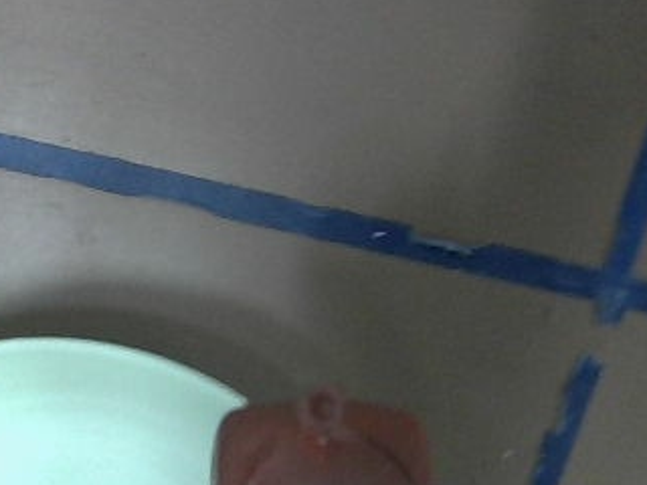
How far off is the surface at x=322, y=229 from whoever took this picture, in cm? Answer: Its depth is about 28.0cm.
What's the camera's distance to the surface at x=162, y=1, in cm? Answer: Looks like 26.4cm.
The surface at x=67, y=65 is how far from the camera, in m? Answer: About 0.267m.
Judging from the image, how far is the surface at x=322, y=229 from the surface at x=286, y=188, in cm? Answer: That's roughly 1.6cm.
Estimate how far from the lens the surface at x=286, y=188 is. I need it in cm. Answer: It's roughly 27.7cm from the lens.
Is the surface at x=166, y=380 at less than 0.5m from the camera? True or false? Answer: true
